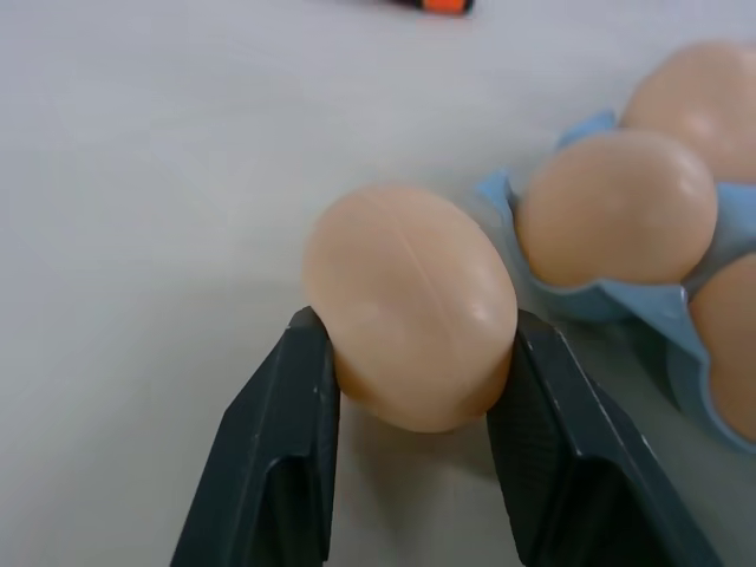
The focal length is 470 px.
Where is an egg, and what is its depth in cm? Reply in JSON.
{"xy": [410, 292], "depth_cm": 7.4}
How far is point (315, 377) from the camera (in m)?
0.068
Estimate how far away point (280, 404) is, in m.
0.065
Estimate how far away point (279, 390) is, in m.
0.067
